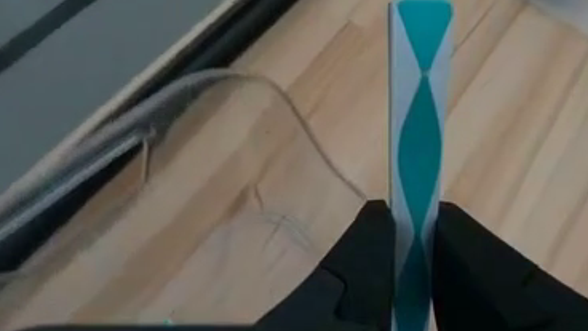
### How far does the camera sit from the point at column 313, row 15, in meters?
0.34 m

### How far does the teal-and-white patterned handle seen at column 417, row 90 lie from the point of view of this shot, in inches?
3 in

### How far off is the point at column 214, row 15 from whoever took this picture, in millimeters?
328 mm

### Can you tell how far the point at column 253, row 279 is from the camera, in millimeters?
262 mm

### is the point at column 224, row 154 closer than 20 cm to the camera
no

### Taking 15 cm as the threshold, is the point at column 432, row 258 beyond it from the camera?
no

